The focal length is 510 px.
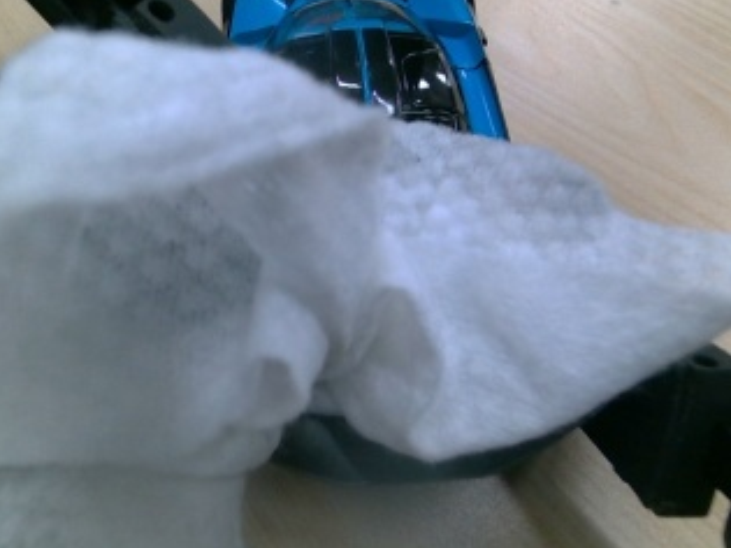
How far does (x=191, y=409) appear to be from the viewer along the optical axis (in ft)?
0.160

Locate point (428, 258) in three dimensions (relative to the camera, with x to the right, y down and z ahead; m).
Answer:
(0.008, -0.002, 0.065)

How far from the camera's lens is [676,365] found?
6.3cm

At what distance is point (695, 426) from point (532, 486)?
0.040 meters

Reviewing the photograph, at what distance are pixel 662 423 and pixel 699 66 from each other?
0.463 ft

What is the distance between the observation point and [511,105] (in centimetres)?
14.8

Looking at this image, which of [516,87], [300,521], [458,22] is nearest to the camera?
[300,521]

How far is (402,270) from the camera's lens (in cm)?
6.2

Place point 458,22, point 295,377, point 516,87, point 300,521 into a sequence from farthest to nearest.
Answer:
point 516,87 → point 458,22 → point 300,521 → point 295,377

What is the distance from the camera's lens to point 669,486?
0.065 meters

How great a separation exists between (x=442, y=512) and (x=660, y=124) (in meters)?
0.122

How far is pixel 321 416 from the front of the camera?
6.8 cm

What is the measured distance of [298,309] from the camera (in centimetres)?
5.2

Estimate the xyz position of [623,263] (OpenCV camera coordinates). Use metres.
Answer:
(0.032, -0.001, 0.065)

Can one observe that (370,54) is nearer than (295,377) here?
No

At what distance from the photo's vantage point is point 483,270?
0.065 m

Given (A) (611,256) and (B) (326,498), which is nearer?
(A) (611,256)

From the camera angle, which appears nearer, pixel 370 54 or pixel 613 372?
pixel 613 372

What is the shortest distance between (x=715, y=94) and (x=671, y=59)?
0.017 m

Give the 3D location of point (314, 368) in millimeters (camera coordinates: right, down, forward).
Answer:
(-5, 10, 53)

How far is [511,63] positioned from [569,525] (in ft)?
0.418

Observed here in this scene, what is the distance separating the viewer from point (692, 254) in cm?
6.5
